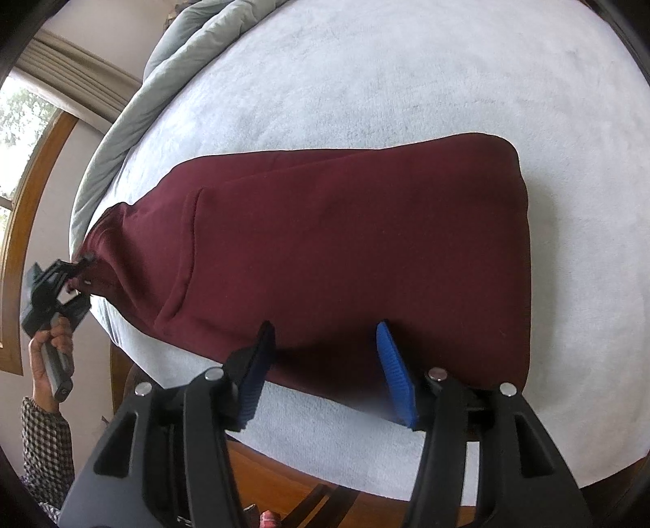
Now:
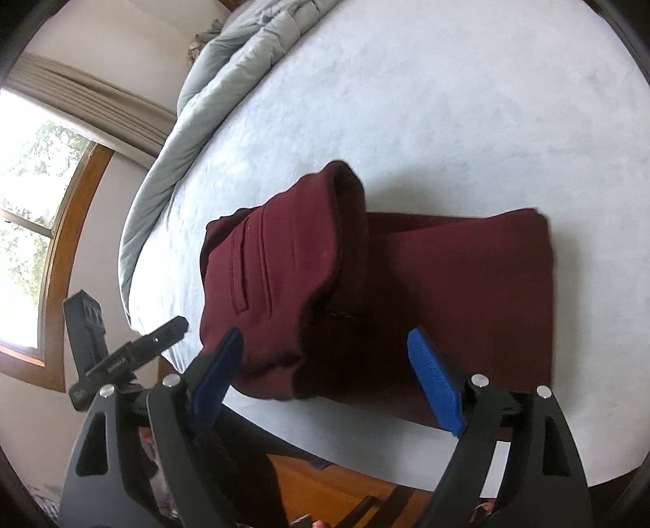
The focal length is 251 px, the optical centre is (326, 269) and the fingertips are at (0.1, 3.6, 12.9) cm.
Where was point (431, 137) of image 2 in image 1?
[382, 85]
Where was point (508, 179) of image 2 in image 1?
[466, 120]
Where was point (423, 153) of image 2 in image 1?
[370, 98]
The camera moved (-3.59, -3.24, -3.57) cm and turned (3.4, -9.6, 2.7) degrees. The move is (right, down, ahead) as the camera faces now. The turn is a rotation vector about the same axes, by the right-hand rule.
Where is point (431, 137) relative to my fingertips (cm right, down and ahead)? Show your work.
Match in image 1: (382, 85)
Lens distortion: too large to triangulate
Depth by eye ≈ 23.9 cm
Right of the camera ≈ 11.9 cm
Down from the camera ≈ -15.2 cm
Offset = (right, down, depth) − fingertips = (11.9, -15.2, 23.9) − (0.1, 3.6, 12.9) = (11.8, -18.8, 11.0) cm
Between the fingers? no
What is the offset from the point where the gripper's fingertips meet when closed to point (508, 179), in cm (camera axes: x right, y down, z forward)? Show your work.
Match in image 1: (466, 120)
Lens distortion: too large to triangulate
Depth by eye ≈ 17.7 cm
Right of the camera ≈ 17.0 cm
Down from the camera ≈ -8.4 cm
Offset = (right, down, depth) − fingertips = (17.0, -8.4, 17.7) − (0.1, 3.6, 12.9) = (16.9, -12.0, 4.8) cm
Between the fingers? no
